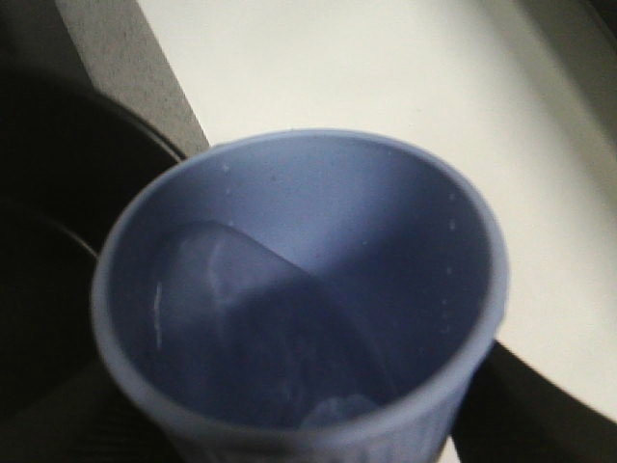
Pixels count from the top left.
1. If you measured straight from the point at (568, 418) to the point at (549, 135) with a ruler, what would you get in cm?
26.3 centimeters
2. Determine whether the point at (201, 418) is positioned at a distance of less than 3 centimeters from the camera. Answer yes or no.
no
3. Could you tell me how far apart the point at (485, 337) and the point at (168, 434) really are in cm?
5.4 centimeters
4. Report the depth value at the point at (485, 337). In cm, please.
8.2 centimeters
